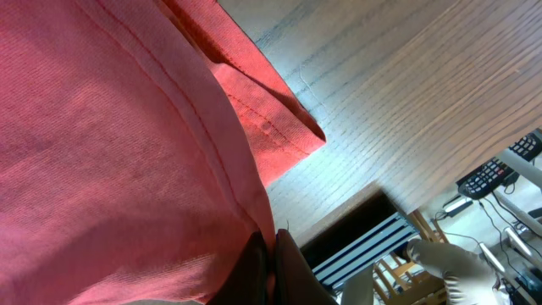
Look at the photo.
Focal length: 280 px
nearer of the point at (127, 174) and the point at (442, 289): the point at (127, 174)
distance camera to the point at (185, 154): 12.6 cm
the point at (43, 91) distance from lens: 11.0 cm
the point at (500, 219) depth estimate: 223.2 cm
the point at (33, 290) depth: 15.4 cm
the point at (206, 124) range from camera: 11.0 cm
